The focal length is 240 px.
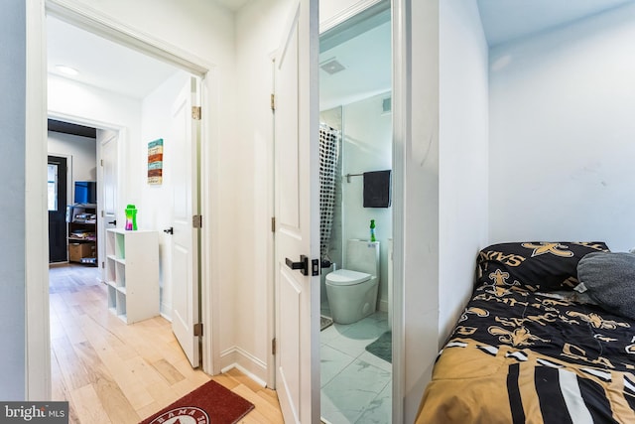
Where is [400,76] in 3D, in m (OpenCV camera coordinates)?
(0.34, -0.55, 1.00)

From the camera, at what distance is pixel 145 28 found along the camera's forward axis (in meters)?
1.45

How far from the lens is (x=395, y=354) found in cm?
103

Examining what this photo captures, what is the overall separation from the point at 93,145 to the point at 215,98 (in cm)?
562

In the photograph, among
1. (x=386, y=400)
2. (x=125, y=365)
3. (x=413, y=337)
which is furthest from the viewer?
(x=125, y=365)

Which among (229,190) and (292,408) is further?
(229,190)

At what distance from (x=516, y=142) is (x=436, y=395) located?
2.15 metres

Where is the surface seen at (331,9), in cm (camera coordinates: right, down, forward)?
(8, -107, 129)

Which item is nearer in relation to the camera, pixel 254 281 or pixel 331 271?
pixel 254 281

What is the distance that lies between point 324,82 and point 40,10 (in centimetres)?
200

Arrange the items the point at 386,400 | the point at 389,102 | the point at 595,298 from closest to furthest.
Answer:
1. the point at 595,298
2. the point at 386,400
3. the point at 389,102

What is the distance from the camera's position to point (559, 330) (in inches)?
39.3

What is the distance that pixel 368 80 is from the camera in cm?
253

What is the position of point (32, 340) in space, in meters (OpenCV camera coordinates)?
(-1.25, 0.56, 1.07)

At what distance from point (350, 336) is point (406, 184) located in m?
1.74

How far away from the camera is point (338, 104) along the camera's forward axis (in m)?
3.07

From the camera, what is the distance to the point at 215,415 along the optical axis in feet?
4.40

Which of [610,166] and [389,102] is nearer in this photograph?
[610,166]

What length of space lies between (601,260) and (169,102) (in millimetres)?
3665

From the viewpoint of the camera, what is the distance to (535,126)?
1.93 meters

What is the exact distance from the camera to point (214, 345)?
5.57 ft

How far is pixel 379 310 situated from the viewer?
2719mm

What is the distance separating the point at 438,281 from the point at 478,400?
0.37 m
